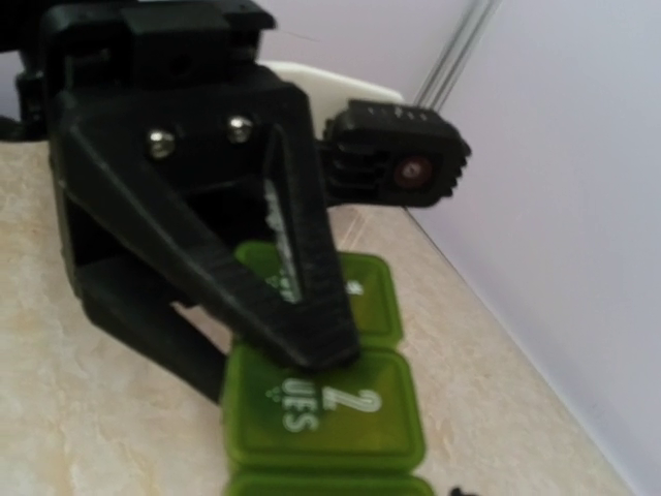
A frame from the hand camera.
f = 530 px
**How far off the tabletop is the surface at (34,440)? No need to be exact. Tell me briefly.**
Measured up from the tabletop, the surface at (34,440) is at 0 millimetres.

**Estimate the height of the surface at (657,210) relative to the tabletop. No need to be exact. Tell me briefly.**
Relative to the tabletop, the height of the surface at (657,210) is 228 millimetres.

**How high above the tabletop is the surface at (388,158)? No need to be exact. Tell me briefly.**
The surface at (388,158) is 242 millimetres above the tabletop.

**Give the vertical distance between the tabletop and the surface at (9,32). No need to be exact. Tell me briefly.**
Relative to the tabletop, the height of the surface at (9,32) is 225 millimetres.

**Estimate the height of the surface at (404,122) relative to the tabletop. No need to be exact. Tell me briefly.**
The surface at (404,122) is 256 millimetres above the tabletop.

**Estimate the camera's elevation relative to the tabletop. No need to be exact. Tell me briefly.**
The camera is 297 millimetres above the tabletop.

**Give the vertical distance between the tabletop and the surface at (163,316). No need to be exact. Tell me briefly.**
Relative to the tabletop, the height of the surface at (163,316) is 196 millimetres.

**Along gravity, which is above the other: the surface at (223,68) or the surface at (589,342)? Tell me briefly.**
Of the surface at (223,68) and the surface at (589,342), the surface at (223,68) is higher.

